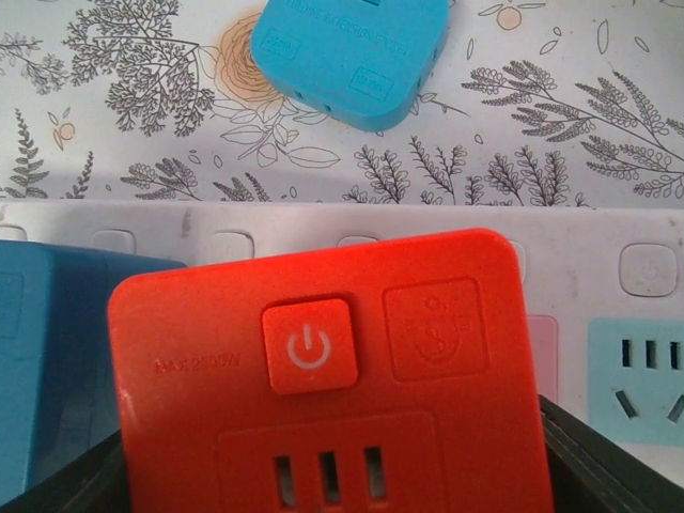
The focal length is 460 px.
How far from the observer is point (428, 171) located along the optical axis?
0.566ft

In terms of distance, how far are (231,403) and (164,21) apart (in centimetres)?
18.9

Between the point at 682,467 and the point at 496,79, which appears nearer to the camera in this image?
the point at 682,467

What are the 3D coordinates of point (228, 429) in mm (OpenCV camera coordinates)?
(-16, 24, 65)

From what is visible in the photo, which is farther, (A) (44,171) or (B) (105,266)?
(A) (44,171)

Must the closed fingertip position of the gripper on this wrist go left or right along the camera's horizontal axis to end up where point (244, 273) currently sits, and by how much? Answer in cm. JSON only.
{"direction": "left", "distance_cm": 1.6}

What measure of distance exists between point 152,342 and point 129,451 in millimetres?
17

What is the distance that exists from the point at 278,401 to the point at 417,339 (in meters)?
0.021

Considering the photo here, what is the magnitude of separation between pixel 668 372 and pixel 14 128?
0.263 metres

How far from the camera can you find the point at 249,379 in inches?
2.53

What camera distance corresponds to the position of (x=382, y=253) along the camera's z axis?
0.065 metres

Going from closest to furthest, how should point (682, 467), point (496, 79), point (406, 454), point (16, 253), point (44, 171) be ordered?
point (406, 454)
point (16, 253)
point (682, 467)
point (496, 79)
point (44, 171)

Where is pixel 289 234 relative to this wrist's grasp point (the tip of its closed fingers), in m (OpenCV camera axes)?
(-0.020, -0.042, 0.054)

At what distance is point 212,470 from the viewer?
6.5 cm

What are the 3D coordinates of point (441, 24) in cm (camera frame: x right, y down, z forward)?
(3.5, -8.2, 16.1)

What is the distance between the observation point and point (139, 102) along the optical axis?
0.194 m

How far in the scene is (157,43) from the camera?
0.196 metres

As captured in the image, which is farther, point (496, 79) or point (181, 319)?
point (496, 79)

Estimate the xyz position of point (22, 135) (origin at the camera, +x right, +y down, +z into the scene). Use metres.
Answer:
(-0.140, -0.053, 0.201)

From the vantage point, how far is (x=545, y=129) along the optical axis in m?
0.168

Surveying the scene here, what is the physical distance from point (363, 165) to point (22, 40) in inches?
6.57

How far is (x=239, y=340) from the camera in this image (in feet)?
0.212

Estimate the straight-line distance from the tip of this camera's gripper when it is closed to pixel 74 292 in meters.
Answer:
0.065

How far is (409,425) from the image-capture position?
6.4 cm

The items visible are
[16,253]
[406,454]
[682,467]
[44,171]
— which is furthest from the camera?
[44,171]

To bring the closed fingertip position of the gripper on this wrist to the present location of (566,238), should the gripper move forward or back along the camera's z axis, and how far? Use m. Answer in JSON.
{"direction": "forward", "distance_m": 0.040}

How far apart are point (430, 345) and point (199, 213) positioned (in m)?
0.111
